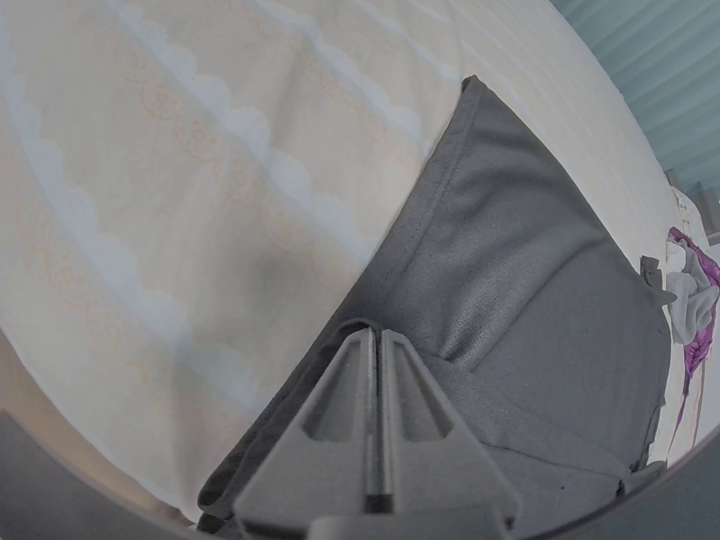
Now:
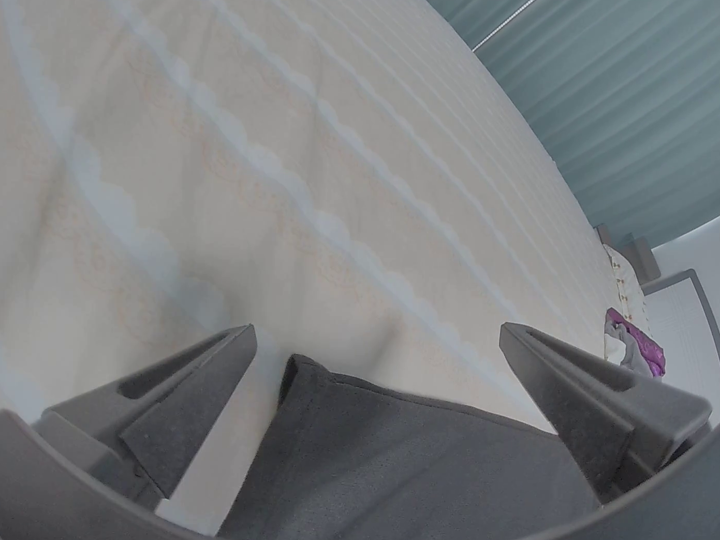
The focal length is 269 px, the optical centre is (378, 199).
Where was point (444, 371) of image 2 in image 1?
[539, 138]
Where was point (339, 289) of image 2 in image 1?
[477, 68]
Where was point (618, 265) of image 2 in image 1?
[684, 206]
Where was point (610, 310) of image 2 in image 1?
[673, 229]
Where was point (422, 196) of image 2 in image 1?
[512, 53]
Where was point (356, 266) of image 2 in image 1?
[483, 64]
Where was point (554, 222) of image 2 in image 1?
[617, 129]
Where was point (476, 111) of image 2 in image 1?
[544, 28]
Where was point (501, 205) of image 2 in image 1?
[568, 87]
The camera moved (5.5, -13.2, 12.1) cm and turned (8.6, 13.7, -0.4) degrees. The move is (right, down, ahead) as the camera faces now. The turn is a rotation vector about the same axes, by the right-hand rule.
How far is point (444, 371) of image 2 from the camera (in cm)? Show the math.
Match in image 1: (539, 138)
Lens distortion: too large to triangulate
Estimated depth ≈ 15.4 cm
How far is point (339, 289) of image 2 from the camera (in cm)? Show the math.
Match in image 1: (477, 68)
Lens distortion: too large to triangulate
Estimated depth ≈ 13.7 cm
